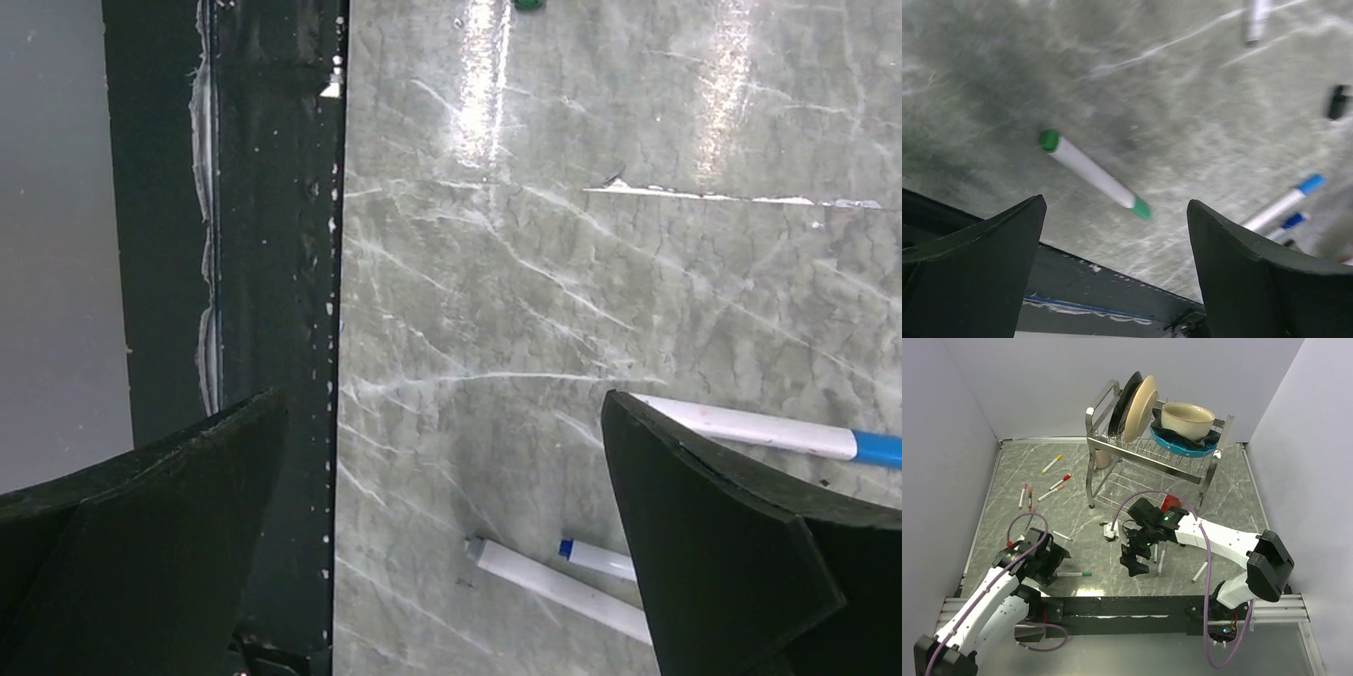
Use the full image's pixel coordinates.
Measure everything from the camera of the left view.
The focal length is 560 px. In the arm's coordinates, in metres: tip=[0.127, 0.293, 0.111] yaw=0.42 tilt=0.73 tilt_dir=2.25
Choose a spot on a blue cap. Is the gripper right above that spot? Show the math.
Blue cap: at (876, 448)
Spot straight below the gripper: (503, 338)
Offset right in the image ≈ 0.146 m
Offset up in the image ≈ -0.037 m
Image right, in the arm's axes = (cos(yaw), sin(yaw)) = (cos(0.42), sin(0.42)) = (0.913, 0.408)
Image up, in the arm's axes = (-sin(yaw), cos(yaw)) = (-0.408, 0.913)
Move = offset right × image right + offset up × image up = 0.146 × (0.913, 0.408) + (-0.037) × (-0.408, 0.913) = (0.148, 0.026) m
Goal = tip + move = (0.127, 0.293) + (0.148, 0.026) = (0.275, 0.319) m
Length of the move = √(0.148² + 0.026²) = 0.150 m
Lined up (within 0.02 m)? 0.150 ≥ 0.02, so no
